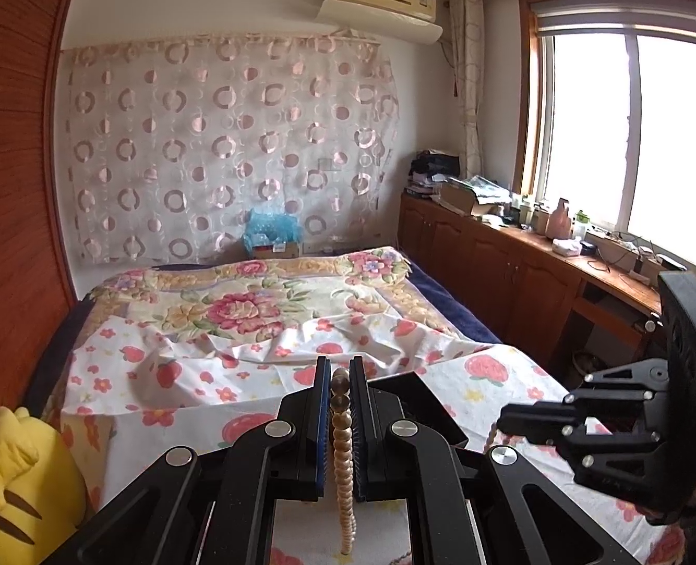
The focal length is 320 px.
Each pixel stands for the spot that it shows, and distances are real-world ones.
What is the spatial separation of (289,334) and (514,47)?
2.251m

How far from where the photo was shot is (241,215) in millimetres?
2005

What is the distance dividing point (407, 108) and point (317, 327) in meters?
1.846

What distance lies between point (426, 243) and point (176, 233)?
1686mm

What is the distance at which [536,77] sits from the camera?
1503 mm

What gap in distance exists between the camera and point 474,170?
6.736 feet

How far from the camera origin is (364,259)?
1553 mm

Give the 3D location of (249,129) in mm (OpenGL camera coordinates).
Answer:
(-613, 960, -1781)

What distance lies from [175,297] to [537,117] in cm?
228.7

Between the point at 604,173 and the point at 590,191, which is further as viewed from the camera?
the point at 590,191

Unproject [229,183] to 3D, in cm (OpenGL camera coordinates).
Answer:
(-75.0, 63.6, -188.4)

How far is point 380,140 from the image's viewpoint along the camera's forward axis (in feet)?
6.877

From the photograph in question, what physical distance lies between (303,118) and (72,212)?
1.660m

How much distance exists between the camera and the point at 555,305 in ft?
4.177

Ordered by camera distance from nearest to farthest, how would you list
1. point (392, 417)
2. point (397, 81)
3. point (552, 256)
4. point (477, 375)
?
point (392, 417) < point (477, 375) < point (552, 256) < point (397, 81)

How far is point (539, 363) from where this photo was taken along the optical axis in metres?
1.369

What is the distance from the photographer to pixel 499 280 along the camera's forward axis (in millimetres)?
1598

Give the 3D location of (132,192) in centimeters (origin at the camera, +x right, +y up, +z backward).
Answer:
(-134.3, 57.2, -162.1)

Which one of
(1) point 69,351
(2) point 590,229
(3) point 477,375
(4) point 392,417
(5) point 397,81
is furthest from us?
(5) point 397,81

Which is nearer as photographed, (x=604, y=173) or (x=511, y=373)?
(x=511, y=373)

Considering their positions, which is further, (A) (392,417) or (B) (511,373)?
(B) (511,373)

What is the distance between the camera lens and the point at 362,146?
81.40 inches

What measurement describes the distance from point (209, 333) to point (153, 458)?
722mm
